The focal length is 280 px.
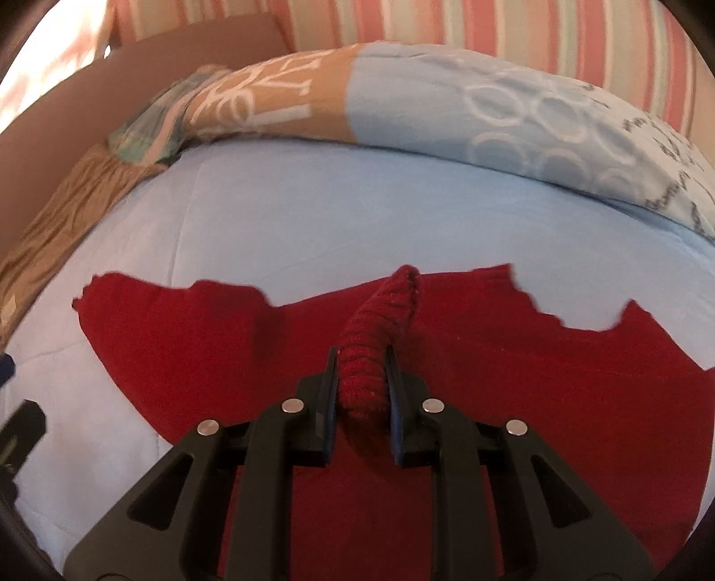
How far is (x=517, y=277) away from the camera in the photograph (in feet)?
0.696

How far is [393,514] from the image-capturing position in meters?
0.107

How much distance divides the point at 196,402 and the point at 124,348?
122 mm

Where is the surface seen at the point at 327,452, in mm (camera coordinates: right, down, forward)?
(-8, 45, 64)

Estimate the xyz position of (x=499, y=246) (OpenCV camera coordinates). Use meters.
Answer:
(0.137, -0.038, 0.239)

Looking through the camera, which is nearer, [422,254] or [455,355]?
[455,355]

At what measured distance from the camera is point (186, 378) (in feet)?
0.558

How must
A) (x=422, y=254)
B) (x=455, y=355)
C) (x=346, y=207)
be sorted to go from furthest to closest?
(x=346, y=207), (x=422, y=254), (x=455, y=355)

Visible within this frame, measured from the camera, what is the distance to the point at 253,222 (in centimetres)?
31.2

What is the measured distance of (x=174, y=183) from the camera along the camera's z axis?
46.7cm

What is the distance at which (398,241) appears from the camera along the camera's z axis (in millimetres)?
258

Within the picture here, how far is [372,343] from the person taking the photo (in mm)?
107

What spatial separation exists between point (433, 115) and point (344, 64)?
21.0 cm

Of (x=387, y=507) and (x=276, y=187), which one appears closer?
(x=387, y=507)

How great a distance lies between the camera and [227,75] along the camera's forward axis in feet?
1.859

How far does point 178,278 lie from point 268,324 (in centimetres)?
15.8

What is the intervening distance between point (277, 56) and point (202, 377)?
1618mm

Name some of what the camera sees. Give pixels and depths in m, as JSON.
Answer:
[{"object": "red knit sweater", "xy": [536, 402], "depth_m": 0.132}]
